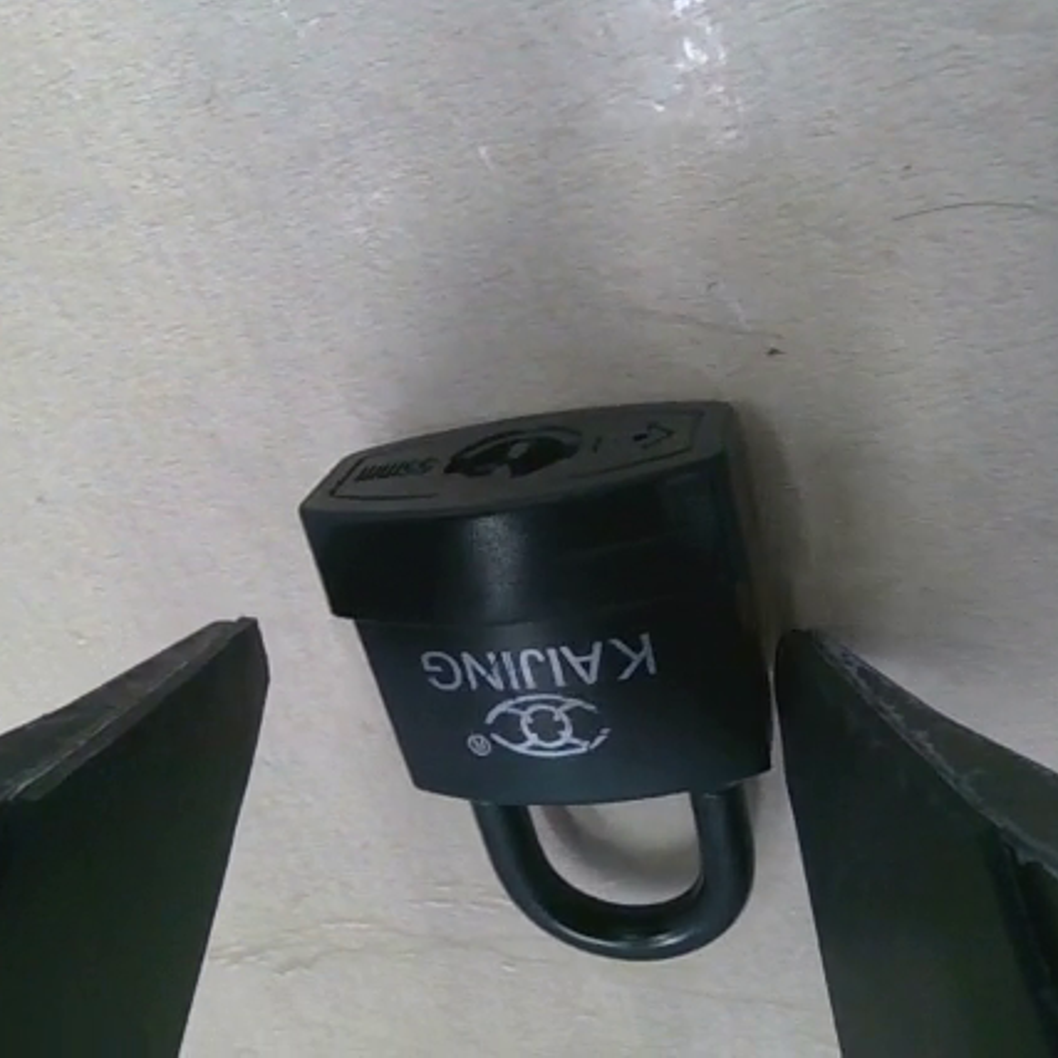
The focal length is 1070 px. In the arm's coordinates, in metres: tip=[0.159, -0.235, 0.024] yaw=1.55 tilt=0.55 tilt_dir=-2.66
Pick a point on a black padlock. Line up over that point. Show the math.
Black padlock: at (531, 538)
Where the gripper would land: (517, 647)
Gap right in the image: about 0.007 m
Gap up in the image: about 0.022 m
Image right, in the arm's axes = (cos(yaw), sin(yaw)) = (cos(1.55), sin(1.55)) = (0.021, 1.000)
Image up, in the arm's axes = (-sin(yaw), cos(yaw)) = (-1.000, 0.021)
Move = gap right * image right + gap up * image up = 0.007 * (0.021, 1.000) + 0.022 * (-1.000, 0.021) = (-0.022, 0.007) m
New position = tip + move = (0.159, -0.235) + (-0.022, 0.007) = (0.137, -0.228) m
Length of the move = sqrt((-0.022)^2 + 0.007^2) = 0.023 m
Lined up before the move (within 0.02 m)? 0.023 >= 0.02, so no
